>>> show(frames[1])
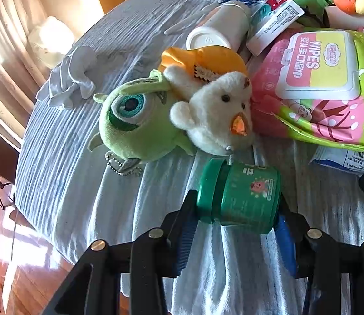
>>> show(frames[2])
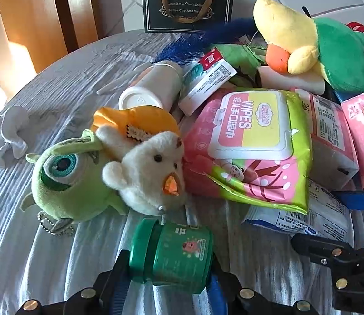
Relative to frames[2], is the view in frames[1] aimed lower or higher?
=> lower
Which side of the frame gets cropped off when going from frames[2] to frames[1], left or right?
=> right
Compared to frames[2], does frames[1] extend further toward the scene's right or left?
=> left
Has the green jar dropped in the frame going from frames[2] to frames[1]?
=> no
